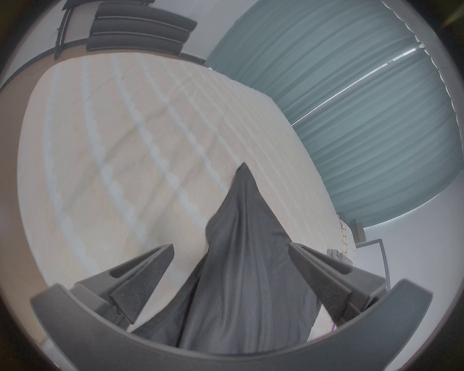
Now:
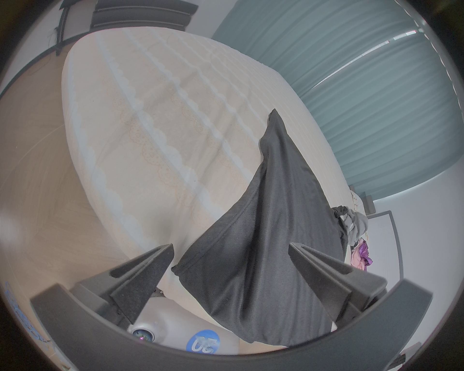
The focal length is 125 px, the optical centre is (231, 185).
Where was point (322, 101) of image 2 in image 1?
[314, 128]
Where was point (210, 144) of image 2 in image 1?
[129, 253]
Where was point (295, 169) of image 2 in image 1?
[259, 246]
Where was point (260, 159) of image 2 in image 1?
[201, 255]
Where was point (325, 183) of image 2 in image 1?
[306, 236]
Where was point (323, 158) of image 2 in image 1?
[309, 200]
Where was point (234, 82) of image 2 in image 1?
[193, 128]
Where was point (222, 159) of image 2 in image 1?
hidden
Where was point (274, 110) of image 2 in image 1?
[243, 164]
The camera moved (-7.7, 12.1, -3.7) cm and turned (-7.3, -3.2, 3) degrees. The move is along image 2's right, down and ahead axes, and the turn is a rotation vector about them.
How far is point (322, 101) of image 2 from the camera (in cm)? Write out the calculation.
Same point in image 1: (314, 128)
Lens distortion: too large to triangulate
Depth by eye ≈ 103.6 cm
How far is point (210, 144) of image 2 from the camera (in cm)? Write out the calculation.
Same point in image 1: (129, 253)
Lens distortion: too large to triangulate
Depth by eye ≈ 15.7 cm
